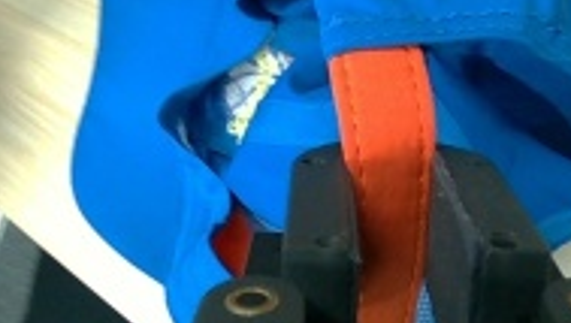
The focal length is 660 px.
What is the depth value of the orange strap @ (x=382, y=188) in m? Roughly is fine. Number only.
Answer:
0.10
Depth to point (x=382, y=131), please. Answer in m. Roughly is fine. Number only.
Answer:
0.10
What's the z-distance of point (x=55, y=1) from the camera in m? Roughly is fine. Number only.
Answer:
0.35
Estimate the real-world distance between the orange strap @ (x=382, y=188) and point (x=324, y=246). Answer in m. Roughly is fine. Number only.
Answer:
0.03
Less than 0.05 metres from the camera: is that where point (x=324, y=246) is?
Answer:
No
